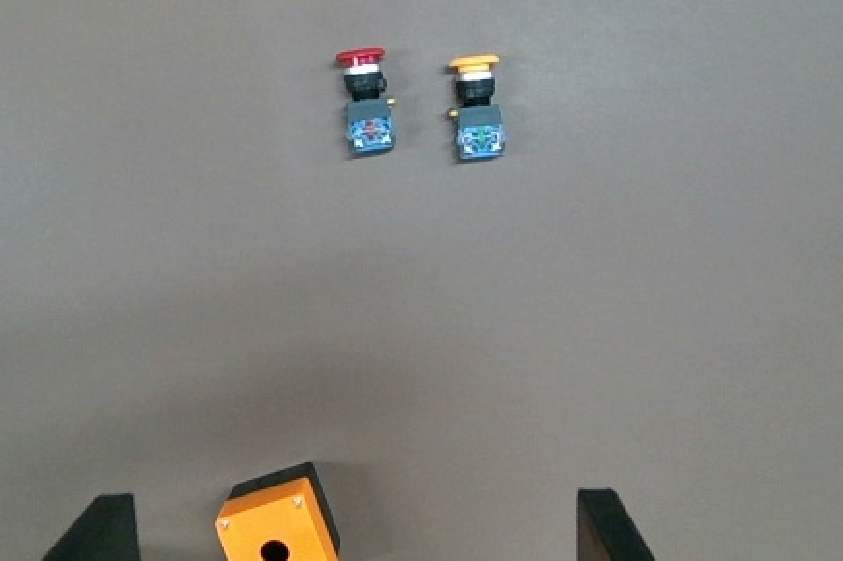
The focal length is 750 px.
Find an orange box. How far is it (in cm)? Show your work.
Pixel: (277, 536)
Opposite edges: (225, 555), (331, 523)
Apparent size = sqrt((331 - 225)^2 + (555 - 523)^2) = 111 px
Physical size: about 8.3 cm
Distance from the camera = focal length * physical size / apparent size = 750 * 8.3 / 111 = 56.1 cm
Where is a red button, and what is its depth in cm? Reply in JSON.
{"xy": [362, 93], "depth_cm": 57.0}
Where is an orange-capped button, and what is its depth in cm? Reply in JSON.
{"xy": [476, 97], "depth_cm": 56.9}
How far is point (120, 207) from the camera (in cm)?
60.1
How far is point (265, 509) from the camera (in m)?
0.565
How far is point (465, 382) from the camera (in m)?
0.616
